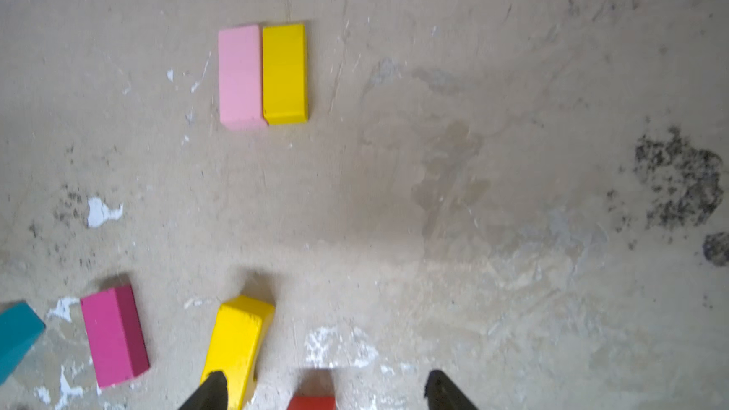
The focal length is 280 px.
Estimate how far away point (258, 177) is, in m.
0.202
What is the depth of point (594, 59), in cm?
17.9
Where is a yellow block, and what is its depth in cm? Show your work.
Pixel: (243, 319)
Edge pixels: (208, 349), (255, 361)
Size in pixels = sqrt((255 - 208)**2 + (361 - 349)**2) = 49 px
Physical size ~ 2.9 cm
Distance = focal length * physical size / size in pixels = 280 * 2.9 / 49 = 16.6 cm
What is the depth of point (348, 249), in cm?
19.2
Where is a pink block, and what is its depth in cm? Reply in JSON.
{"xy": [109, 307], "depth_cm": 19.4}
